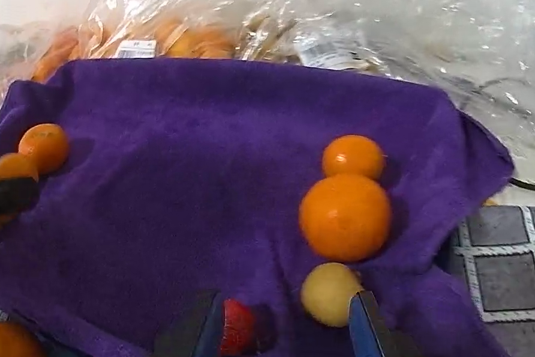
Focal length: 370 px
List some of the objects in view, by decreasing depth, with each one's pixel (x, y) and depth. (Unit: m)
orange fruit: [47, 145], 0.221 m
orange fruit: [352, 154], 0.191 m
orange fruit: [346, 217], 0.156 m

